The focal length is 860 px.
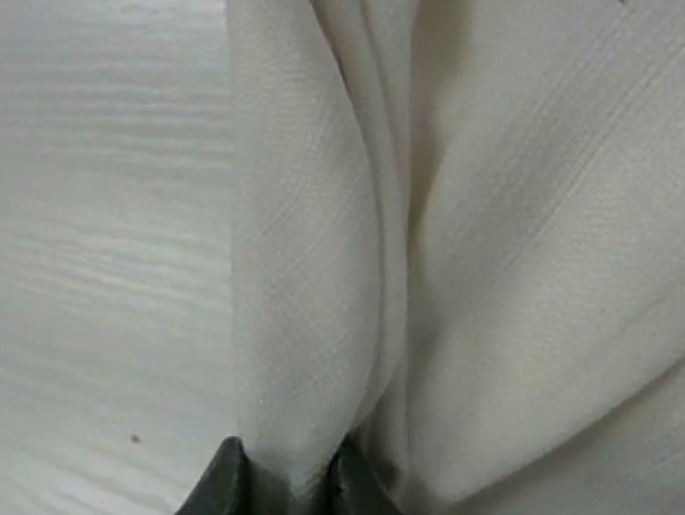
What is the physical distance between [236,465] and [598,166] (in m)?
0.071

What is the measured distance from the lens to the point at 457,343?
13.3 cm

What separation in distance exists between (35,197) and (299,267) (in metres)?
0.094

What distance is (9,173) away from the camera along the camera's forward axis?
0.213 metres

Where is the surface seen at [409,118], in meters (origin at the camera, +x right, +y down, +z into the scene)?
(0.010, -0.021, 0.137)

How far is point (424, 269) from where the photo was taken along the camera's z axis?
134 millimetres

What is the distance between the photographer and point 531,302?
4.94 inches

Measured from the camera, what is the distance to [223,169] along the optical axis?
0.171 m

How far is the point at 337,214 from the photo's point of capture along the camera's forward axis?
0.138 metres

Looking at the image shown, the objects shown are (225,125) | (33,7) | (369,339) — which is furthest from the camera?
(33,7)

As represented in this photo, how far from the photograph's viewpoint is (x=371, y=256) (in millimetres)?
135

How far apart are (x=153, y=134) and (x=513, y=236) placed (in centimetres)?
8.9

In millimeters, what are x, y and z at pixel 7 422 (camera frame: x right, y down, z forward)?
(-87, 43, 215)

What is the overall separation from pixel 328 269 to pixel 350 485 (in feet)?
0.114

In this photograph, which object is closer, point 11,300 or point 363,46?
point 363,46

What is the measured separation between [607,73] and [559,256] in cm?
2.5

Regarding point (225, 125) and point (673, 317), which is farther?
point (225, 125)

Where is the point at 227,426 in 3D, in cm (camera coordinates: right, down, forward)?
(-2.3, 3.4, 16.9)

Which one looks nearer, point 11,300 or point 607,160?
point 607,160

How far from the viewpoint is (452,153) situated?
132 millimetres

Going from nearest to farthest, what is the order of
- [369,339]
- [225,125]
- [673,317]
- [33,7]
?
[673,317] → [369,339] → [225,125] → [33,7]

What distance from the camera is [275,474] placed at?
135 mm

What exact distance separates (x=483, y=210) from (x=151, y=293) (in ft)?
0.276
